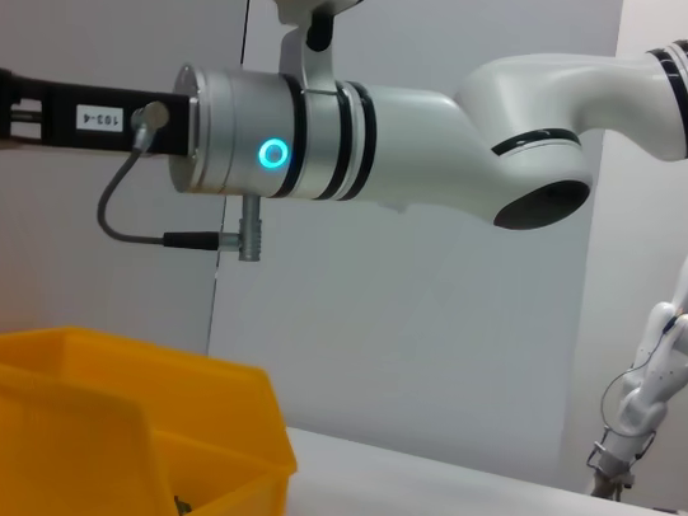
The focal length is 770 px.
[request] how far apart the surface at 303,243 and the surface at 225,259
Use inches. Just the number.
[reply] 3.7
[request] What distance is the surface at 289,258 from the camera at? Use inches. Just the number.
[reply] 34.1
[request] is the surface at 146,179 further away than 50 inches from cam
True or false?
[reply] false
